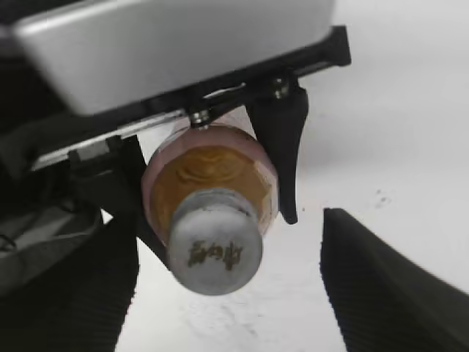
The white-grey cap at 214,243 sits 0.104 m from the camera.
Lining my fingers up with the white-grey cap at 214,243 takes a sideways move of 0.006 m to the left.
